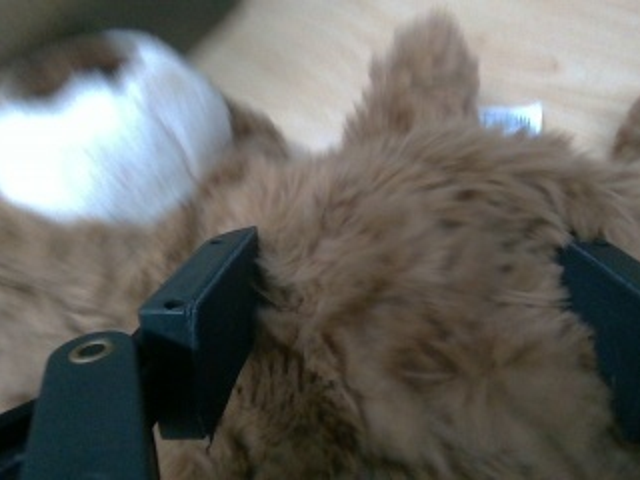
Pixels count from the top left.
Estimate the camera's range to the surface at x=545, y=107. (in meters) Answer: 0.202 meters
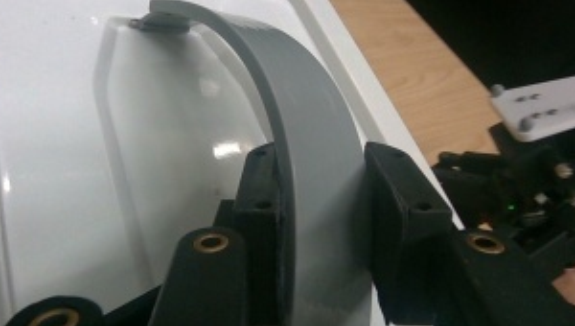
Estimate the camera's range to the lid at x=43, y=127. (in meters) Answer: 0.154 meters
